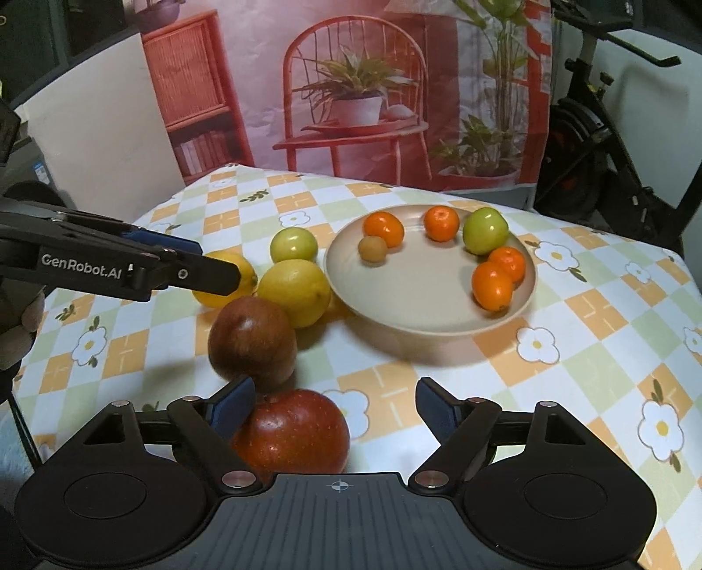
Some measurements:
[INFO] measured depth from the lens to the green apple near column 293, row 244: 311 millimeters.
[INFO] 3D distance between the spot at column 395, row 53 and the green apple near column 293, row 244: 773 millimeters.
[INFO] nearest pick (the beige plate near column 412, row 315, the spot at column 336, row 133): The beige plate near column 412, row 315.
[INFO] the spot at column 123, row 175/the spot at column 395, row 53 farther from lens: The spot at column 123, row 175.
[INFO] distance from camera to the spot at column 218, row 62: 625 millimeters.
